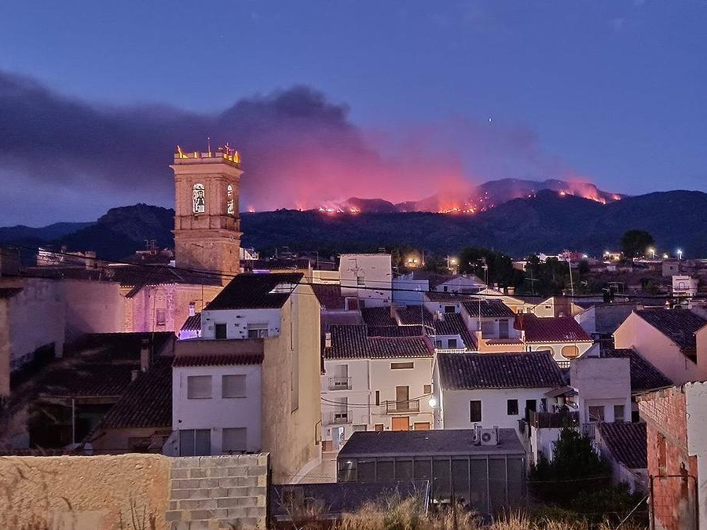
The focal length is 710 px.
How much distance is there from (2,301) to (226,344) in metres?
8.43

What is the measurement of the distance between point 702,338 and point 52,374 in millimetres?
22773

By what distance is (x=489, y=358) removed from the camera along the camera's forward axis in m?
28.7

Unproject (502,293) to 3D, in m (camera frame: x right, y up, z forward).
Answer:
(11.05, -2.11, 53.68)

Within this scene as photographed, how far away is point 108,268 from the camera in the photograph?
43.8 m

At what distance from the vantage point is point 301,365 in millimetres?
24650

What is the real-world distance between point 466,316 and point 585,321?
1197 centimetres

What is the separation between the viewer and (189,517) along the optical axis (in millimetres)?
7777

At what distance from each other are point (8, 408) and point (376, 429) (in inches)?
612

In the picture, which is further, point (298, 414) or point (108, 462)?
point (298, 414)

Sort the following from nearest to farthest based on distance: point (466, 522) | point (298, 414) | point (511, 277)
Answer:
point (466, 522) → point (298, 414) → point (511, 277)

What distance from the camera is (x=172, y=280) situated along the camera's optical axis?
1545 inches

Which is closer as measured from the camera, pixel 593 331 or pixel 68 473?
pixel 68 473

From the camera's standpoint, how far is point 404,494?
12.9 meters

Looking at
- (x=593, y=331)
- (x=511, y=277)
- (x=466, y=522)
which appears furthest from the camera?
(x=511, y=277)

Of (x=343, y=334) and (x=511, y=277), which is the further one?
(x=511, y=277)

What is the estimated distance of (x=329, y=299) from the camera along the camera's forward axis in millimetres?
42914

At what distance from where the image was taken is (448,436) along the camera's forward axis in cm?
2025

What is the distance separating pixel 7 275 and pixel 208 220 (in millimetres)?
25178

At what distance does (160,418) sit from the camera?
804 inches

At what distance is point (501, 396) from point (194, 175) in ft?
103

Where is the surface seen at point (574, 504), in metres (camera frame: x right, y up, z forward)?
(4.58, -4.97, 15.04)

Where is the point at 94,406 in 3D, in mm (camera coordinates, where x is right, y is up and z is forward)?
(-8357, -4566, 22755)
